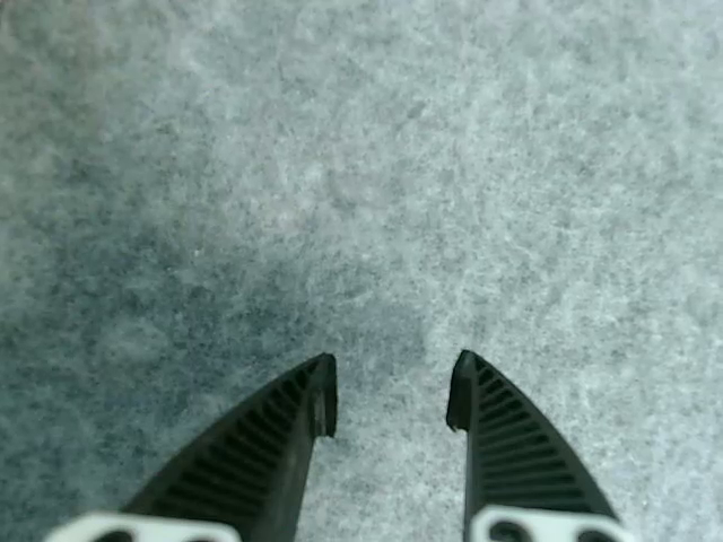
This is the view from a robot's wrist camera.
How much distance lies between the spot at pixel [8, 62] and the spot at pixel [229, 383], point to point? (Unit: cm) -> about 10.2 centimetres
Depth of the spot at pixel [101, 51] from the viewer? (Unit: cm) -> about 13.6 centimetres
What is the direct line distance between the spot at pixel [694, 122] and the spot at pixel [399, 79]? (Unit: cm) -> about 9.5 centimetres
Can you tell how far the spot at pixel [288, 293] is from the camera? (Unit: cm) -> about 13.6 centimetres
Camera-to-spot at pixel [8, 62] range? (Unit: cm) -> about 13.2 centimetres
How much distance separates the camera from the spot at pixel [399, 79]? (Unit: cm) -> about 14.7 centimetres
Camera distance of the spot at pixel [229, 383]? (Unit: cm) -> about 13.2 centimetres
Judging from the image, how far is the spot at pixel [633, 365] from the spot at pixel [101, 51]? (Unit: cm) -> about 17.1 centimetres
